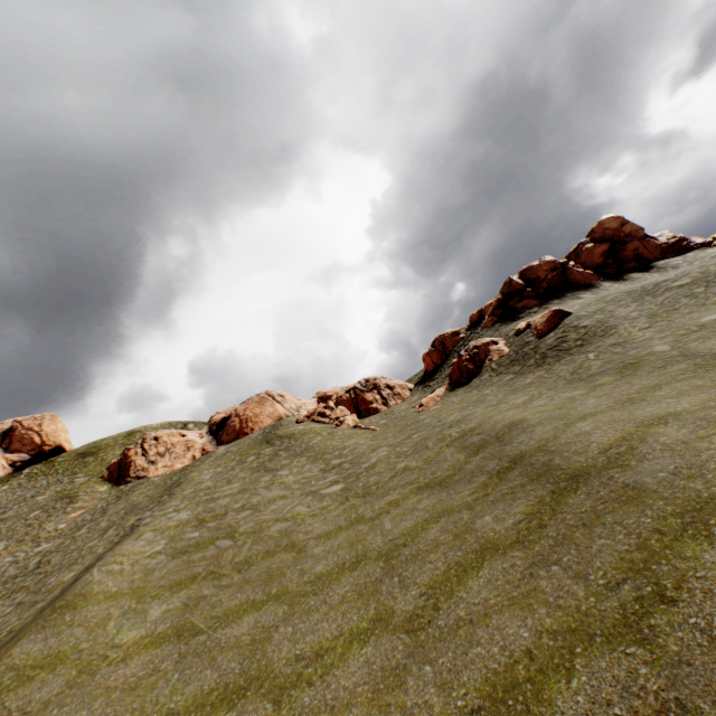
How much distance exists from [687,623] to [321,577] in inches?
361

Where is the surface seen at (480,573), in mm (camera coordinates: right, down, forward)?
(2751, 4836, 8039)

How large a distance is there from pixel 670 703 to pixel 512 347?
27.6 m

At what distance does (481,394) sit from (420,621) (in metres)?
20.1

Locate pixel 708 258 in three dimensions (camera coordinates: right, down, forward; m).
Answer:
(29.57, -8.35, 30.19)

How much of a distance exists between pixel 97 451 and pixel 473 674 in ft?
239

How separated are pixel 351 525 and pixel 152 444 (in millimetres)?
43463

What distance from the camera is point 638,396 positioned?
41.5ft

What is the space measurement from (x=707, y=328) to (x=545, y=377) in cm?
742

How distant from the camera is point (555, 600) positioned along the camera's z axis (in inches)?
249

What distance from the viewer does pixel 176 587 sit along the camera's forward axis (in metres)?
13.8

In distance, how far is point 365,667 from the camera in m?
7.18

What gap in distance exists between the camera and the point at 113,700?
28.9ft

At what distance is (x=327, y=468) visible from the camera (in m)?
24.2

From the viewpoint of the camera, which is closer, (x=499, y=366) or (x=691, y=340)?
(x=691, y=340)

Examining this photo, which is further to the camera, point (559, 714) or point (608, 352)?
point (608, 352)

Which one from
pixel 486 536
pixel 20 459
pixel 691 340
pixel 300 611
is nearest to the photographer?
pixel 486 536

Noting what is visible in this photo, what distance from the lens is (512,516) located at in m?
9.31

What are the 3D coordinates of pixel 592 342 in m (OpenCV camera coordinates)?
(14.40, -0.93, 22.00)

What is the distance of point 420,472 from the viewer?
1664 cm

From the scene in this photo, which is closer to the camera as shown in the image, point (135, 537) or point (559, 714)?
point (559, 714)

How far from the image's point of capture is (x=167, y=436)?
49156 millimetres

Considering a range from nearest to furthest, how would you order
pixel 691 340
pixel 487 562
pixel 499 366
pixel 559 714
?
pixel 559 714, pixel 487 562, pixel 691 340, pixel 499 366
